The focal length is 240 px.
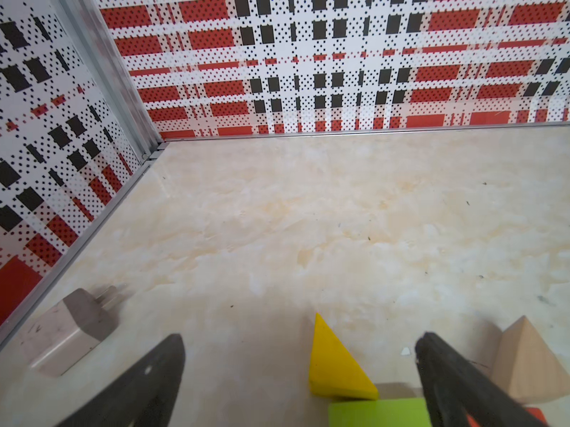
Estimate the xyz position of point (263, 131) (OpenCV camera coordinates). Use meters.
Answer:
(-0.041, -0.152, 0.475)

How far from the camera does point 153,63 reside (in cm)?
40.7

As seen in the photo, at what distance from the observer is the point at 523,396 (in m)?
0.125

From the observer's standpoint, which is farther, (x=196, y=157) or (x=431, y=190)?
(x=196, y=157)

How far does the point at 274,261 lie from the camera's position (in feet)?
0.791

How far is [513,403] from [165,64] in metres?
0.512

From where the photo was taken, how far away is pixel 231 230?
0.908 feet

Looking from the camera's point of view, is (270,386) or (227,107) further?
(227,107)

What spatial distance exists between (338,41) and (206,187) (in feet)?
0.957

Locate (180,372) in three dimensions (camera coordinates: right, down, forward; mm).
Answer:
(-40, 58, 97)

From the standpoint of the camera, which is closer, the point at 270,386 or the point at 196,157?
the point at 270,386

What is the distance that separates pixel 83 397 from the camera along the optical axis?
180 mm

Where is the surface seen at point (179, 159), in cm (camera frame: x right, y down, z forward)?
(-16.8, -8.0, 39.6)

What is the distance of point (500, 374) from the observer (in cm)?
14.4

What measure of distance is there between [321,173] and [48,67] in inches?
14.66

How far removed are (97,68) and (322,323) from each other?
47.4 centimetres

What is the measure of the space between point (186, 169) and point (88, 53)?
0.214 m

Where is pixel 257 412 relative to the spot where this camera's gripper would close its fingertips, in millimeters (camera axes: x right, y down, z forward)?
(-24, 72, 64)

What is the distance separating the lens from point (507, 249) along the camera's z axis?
0.217 m

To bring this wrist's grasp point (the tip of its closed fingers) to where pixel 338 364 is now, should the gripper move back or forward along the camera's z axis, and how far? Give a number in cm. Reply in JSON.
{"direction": "forward", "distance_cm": 5.0}

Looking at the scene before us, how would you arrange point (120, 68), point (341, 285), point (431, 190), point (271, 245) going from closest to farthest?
point (341, 285) → point (271, 245) → point (431, 190) → point (120, 68)

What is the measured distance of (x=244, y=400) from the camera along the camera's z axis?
0.165 metres

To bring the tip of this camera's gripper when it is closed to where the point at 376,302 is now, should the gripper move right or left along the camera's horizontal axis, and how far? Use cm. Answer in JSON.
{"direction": "right", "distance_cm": 7.1}

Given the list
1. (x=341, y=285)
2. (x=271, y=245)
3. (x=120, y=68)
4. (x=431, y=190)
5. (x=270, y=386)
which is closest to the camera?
(x=270, y=386)

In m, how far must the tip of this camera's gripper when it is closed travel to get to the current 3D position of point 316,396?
0.093

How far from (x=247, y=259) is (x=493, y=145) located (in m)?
0.381

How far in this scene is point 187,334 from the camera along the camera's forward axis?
0.660ft
